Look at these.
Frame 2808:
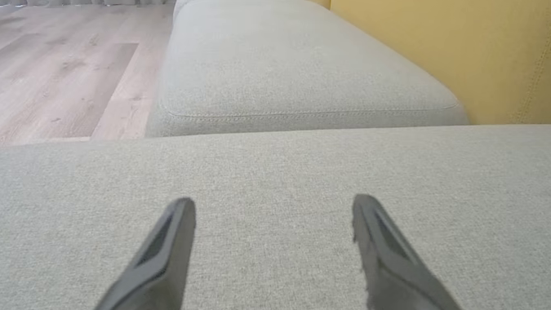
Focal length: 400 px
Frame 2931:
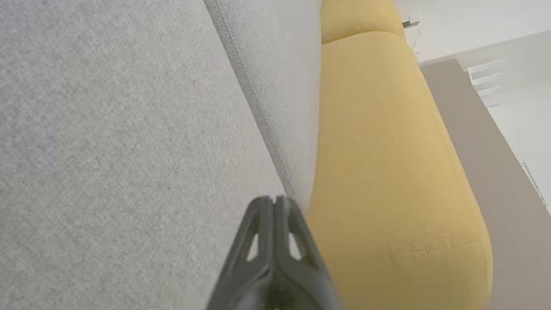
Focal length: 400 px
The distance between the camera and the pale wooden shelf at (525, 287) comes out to 927 mm.
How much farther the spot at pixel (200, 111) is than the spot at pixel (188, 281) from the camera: 67 mm.
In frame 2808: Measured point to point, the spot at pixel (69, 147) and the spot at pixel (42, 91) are 1388 mm apart.
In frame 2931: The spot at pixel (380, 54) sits 1425 mm from the camera.
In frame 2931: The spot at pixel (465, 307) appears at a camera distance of 825 mm.
